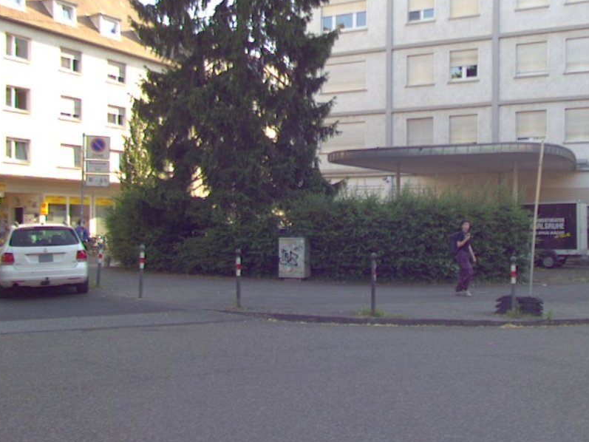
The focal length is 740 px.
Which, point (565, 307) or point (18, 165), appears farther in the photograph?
point (18, 165)

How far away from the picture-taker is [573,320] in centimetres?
1223

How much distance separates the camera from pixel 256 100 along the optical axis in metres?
22.9

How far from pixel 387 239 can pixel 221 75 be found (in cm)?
658

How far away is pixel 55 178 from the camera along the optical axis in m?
44.0

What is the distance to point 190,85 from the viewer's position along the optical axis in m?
21.0

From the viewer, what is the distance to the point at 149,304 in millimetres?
13067

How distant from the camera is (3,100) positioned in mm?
41184

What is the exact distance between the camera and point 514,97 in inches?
1259

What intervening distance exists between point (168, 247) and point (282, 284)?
19.3 feet

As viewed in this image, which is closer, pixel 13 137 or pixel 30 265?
pixel 30 265

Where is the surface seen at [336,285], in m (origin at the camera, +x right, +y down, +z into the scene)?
(1.03, 1.51, 17.69)

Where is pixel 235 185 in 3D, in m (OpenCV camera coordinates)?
(-1.63, -0.96, 21.01)

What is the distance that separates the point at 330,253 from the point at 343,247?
0.36 m

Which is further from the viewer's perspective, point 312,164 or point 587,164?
point 587,164

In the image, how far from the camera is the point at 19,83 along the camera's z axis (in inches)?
1658

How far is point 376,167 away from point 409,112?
4645 millimetres

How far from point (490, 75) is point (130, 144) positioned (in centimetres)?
2067

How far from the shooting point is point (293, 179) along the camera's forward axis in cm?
2098

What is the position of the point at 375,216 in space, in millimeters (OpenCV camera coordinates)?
(2072, -100, 18768)

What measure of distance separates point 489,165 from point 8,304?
21.5m

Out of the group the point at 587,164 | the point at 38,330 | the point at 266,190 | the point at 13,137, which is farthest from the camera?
the point at 13,137

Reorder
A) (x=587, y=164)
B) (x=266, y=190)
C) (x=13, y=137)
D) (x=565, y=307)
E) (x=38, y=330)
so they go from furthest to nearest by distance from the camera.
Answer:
1. (x=13, y=137)
2. (x=587, y=164)
3. (x=266, y=190)
4. (x=565, y=307)
5. (x=38, y=330)
